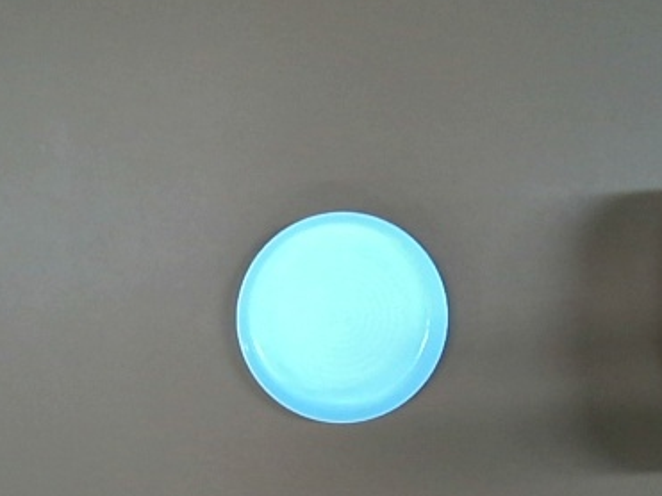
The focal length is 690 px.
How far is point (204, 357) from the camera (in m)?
0.63
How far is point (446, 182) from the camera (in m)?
0.62
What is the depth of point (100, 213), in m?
0.62
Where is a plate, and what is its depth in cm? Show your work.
Pixel: (343, 304)
Edge pixels: (238, 317), (446, 317)
Size in pixels = 446 - 238 = 208 px
Real size ≈ 18.5 cm
Distance from the camera = focal length × real size / size in pixels = 690 × 18.5 / 208 = 61.4 cm
